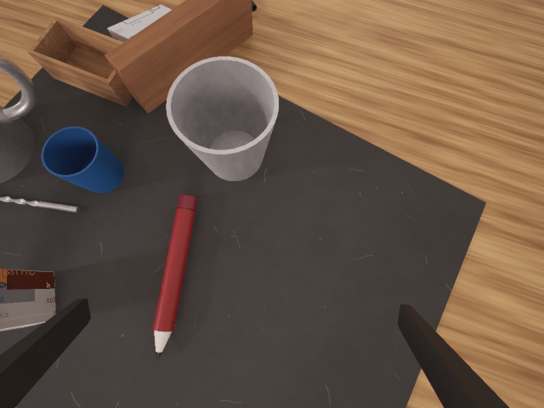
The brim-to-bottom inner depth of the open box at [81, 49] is 3.0 cm.
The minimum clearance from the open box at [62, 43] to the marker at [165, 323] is 11.0 cm.
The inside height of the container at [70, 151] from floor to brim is 4.2 cm.
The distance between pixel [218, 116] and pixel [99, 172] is 10.5 cm.
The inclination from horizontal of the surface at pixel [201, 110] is 82 degrees.
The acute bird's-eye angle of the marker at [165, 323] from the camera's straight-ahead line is 1 degree.
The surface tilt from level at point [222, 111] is 82 degrees.
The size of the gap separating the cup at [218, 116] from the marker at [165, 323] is 2.6 cm.
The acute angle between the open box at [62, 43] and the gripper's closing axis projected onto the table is 22 degrees.
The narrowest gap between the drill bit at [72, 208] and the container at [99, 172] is 1.7 cm.
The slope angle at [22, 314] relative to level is 90 degrees.
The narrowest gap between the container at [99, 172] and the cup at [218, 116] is 6.5 cm.
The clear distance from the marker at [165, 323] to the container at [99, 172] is 5.7 cm.
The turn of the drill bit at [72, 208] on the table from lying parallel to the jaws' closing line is 7 degrees.
